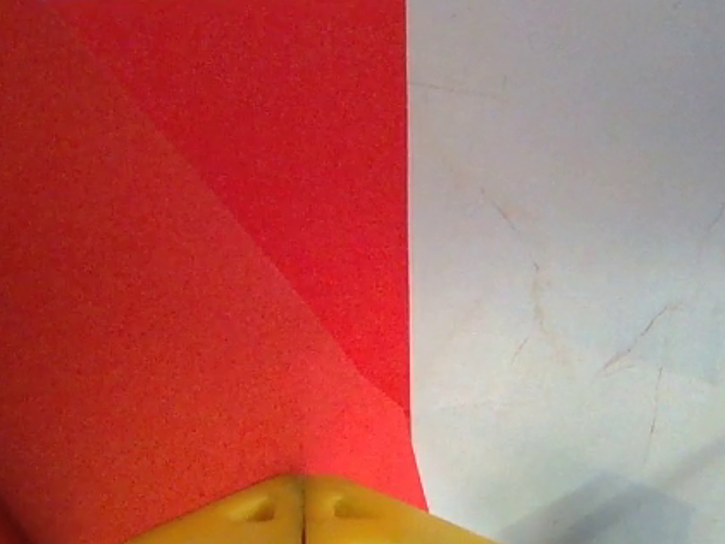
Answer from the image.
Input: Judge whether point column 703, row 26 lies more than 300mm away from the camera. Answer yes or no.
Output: No.
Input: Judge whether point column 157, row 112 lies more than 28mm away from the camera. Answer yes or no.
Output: Yes.
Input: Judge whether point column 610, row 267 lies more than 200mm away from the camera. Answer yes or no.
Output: No.
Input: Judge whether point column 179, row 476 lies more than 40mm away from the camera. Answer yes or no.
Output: Yes.
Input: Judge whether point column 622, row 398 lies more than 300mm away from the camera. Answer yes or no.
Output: No.
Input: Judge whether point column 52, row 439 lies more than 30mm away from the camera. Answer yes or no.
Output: Yes.
